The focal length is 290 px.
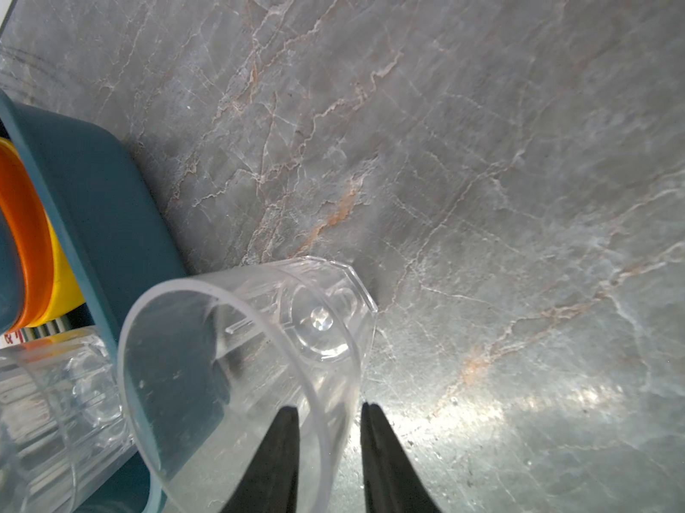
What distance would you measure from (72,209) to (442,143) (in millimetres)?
181

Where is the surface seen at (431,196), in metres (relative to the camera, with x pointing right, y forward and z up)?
(0.042, 0.139, 0.027)

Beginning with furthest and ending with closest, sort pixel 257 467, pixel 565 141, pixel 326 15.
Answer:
pixel 326 15, pixel 565 141, pixel 257 467

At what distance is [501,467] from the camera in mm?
149

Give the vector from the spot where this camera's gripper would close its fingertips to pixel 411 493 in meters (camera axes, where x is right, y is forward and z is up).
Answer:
(0.020, -0.034, 0.004)

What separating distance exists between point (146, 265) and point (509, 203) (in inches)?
7.50

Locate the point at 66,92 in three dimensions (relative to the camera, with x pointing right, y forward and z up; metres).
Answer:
(-0.222, 0.218, 0.123)

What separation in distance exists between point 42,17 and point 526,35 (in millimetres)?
340

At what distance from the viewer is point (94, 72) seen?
0.20 m

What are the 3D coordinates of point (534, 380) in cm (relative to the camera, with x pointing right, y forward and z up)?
(8.8, 13.7, -5.3)

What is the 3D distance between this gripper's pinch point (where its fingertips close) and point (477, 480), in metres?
0.11

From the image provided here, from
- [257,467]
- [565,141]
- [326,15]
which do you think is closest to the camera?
[257,467]

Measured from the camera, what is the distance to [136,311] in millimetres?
91

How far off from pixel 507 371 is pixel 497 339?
0.01m

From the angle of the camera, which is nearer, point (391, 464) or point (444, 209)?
point (391, 464)

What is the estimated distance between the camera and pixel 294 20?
14.7 cm

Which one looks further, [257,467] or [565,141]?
[565,141]

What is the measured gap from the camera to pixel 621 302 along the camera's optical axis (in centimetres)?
12.1

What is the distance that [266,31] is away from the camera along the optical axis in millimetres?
153

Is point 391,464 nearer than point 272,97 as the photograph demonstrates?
Yes

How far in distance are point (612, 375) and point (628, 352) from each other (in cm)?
1.1

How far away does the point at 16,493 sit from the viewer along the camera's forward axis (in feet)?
0.35

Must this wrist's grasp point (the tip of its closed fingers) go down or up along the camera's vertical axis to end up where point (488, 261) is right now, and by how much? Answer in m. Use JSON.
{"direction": "up", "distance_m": 0.048}

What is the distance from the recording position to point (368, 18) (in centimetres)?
13.5

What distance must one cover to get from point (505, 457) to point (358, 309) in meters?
0.10

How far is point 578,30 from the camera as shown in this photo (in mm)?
112

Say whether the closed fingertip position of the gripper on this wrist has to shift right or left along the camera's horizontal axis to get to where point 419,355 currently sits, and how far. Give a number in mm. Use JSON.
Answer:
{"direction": "right", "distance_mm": 46}
